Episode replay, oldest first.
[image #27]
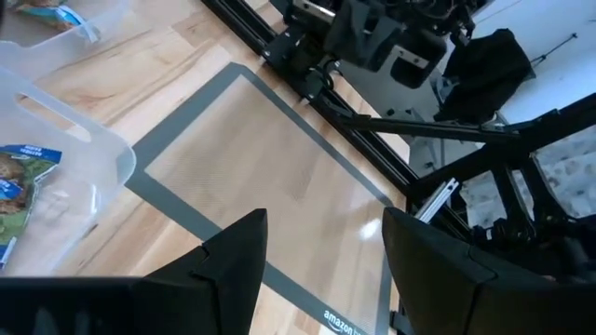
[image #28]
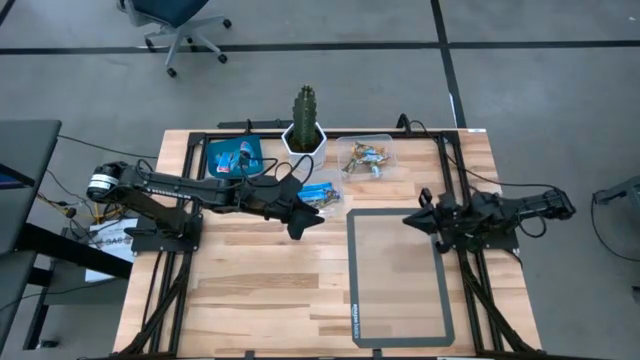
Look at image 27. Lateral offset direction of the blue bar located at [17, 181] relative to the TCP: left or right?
left

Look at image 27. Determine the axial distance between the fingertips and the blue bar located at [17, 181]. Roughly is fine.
roughly 12 cm

